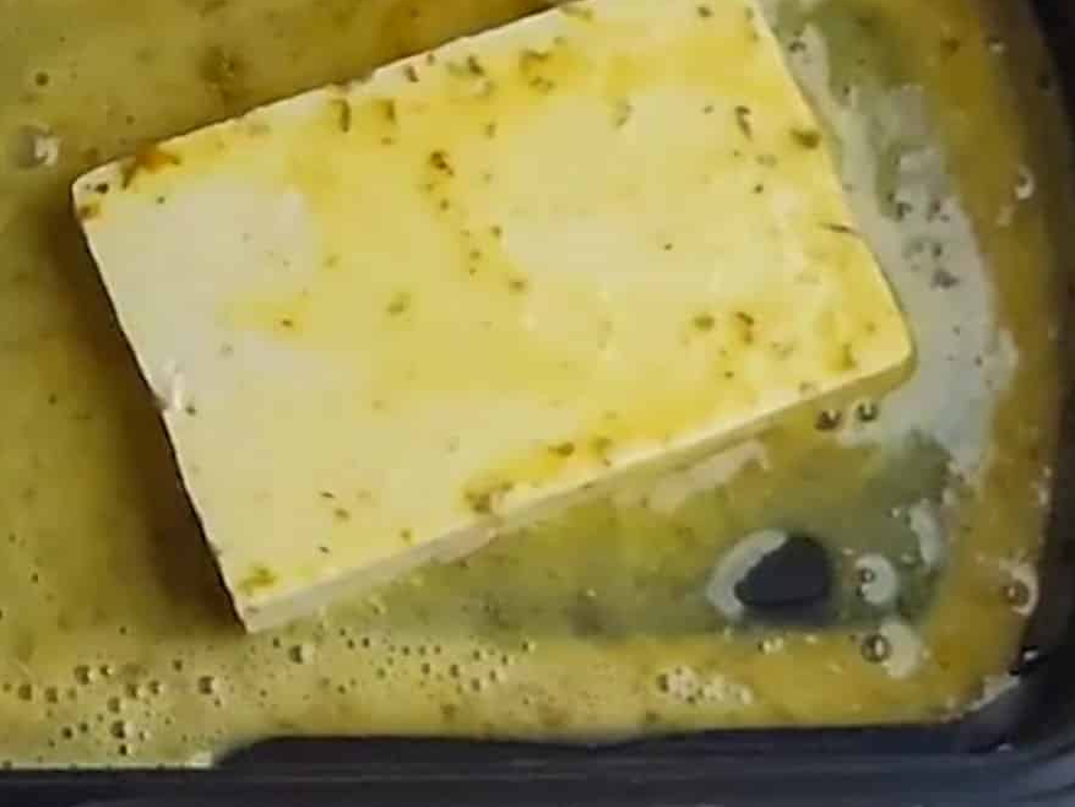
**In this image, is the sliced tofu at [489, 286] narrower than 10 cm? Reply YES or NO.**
YES.

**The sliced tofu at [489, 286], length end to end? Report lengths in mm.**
94 mm.

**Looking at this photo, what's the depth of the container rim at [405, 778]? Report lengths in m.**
0.547 m.

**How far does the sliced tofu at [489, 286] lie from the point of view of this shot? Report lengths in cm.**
57.8 cm.

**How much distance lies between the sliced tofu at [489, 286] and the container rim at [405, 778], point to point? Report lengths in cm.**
7.0 cm.

